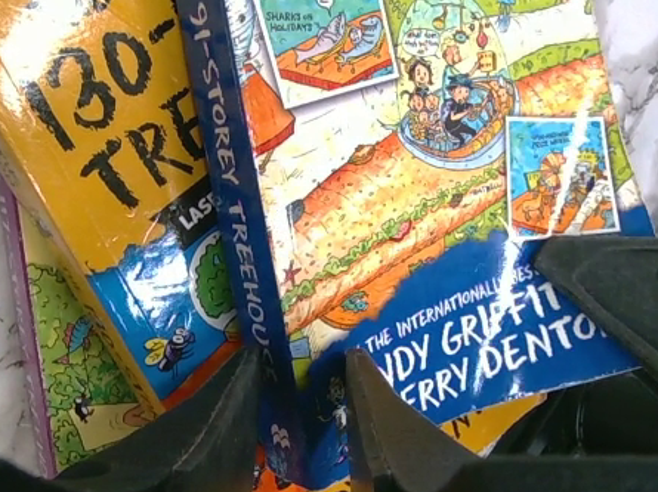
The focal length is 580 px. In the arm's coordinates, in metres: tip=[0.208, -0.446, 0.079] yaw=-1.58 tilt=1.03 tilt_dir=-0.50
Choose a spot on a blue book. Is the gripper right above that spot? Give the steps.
Blue book: at (407, 117)
Spot straight below the gripper: (302, 361)
Error right in the picture ≈ 0.023 m
Error up in the picture ≈ 0.063 m
Picture right, in the arm's axes = (cos(yaw), sin(yaw)) = (cos(-1.58), sin(-1.58)) = (-0.009, -1.000)
Picture up, in the arm's axes = (-sin(yaw), cos(yaw)) = (1.000, -0.009)
Move = error right × picture right + error up × picture up = 0.023 × (-0.009, -1.000) + 0.063 × (1.000, -0.009) = (0.063, -0.024) m
Goal = tip + move = (0.208, -0.446) + (0.063, -0.024) = (0.271, -0.470) m
Distance to move = √(0.063² + (-0.024)²) = 0.067 m
Lined up (within 0.02 m)? 0.067 ≥ 0.02, so no
